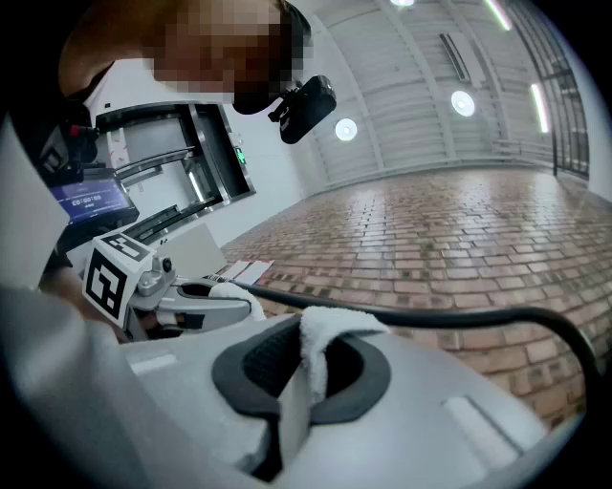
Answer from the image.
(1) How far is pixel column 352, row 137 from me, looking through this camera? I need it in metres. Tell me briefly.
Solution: About 3.12 meters.
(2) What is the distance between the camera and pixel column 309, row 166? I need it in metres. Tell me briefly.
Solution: 3.70 meters.
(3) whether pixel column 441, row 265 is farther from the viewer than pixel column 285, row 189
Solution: No.
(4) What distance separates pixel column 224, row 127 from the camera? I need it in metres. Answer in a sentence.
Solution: It's 2.05 meters away.
